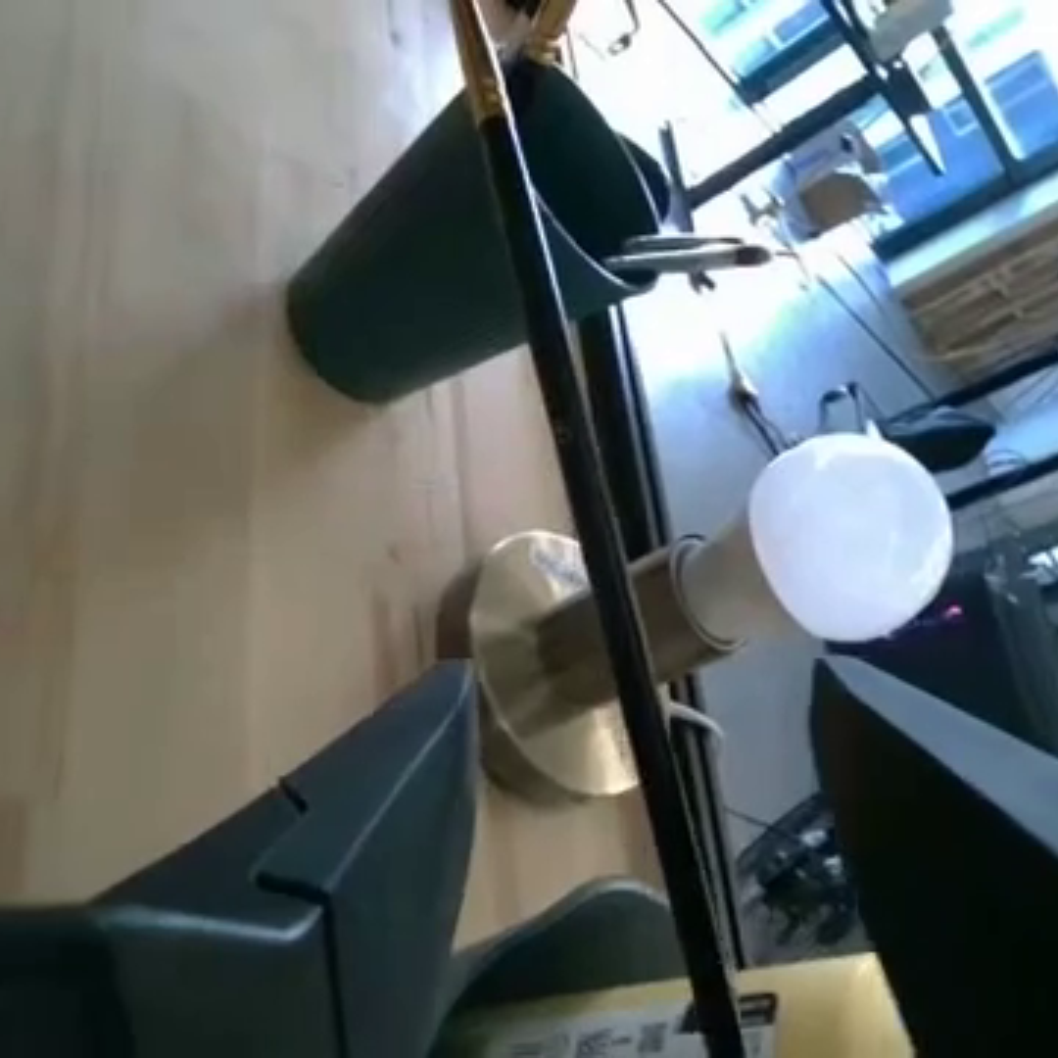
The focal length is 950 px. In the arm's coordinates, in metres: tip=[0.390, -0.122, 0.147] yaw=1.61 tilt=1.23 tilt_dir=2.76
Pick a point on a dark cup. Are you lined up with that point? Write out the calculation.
Dark cup: at (407, 298)
Where the gripper would land if lowered straight down: (42, 941)
Gap right in the picture ≈ 0.022 m
Gap up in the picture ≈ 0.178 m
Picture right, in the arm's axes = (cos(yaw), sin(yaw)) = (cos(1.61), sin(1.61)) = (-0.039, 0.999)
Picture up, in the arm's axes = (-sin(yaw), cos(yaw)) = (-0.999, -0.039)
Move = gap right × picture right + gap up × picture up = 0.022 × (-0.039, 0.999) + 0.178 × (-0.999, -0.039) = (-0.179, 0.015) m
New position = tip + move = (0.390, -0.122) + (-0.179, 0.015) = (0.211, -0.107) m
Distance to move = √((-0.179)² + 0.015²) = 0.180 m
Lined up (within 0.02 m)? 0.180 ≥ 0.02, so no
